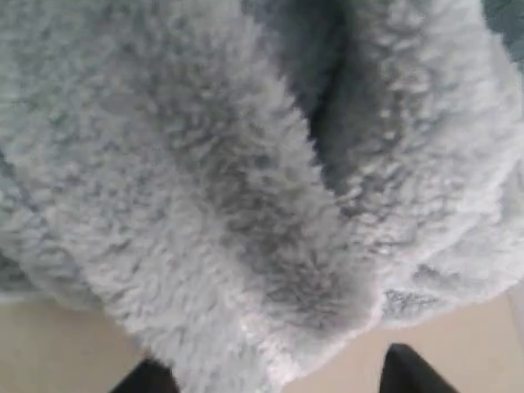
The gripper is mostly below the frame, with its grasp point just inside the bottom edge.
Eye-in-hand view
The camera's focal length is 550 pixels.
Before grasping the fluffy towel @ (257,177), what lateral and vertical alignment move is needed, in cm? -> Needs 0.5 cm to the left and 4.9 cm up to point at the fluffy towel @ (257,177).
